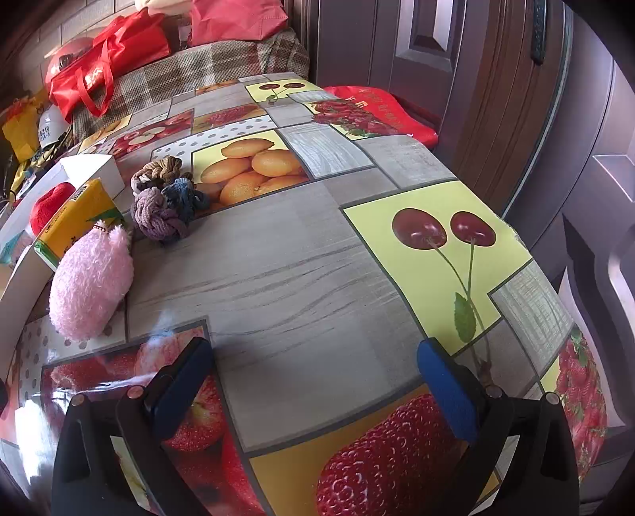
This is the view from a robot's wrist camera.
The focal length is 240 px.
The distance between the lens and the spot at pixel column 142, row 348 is 4.1 inches.
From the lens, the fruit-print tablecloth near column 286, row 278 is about 5.3 inches away.
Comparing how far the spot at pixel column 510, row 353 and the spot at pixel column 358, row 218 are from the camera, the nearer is the spot at pixel column 510, row 353.
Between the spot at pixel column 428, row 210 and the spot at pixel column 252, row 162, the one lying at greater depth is the spot at pixel column 252, row 162.
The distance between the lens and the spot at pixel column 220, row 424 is 3.4 inches.
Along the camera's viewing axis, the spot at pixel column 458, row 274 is 5.2 inches out.
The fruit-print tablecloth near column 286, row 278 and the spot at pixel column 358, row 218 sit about 2.6 inches from each other.
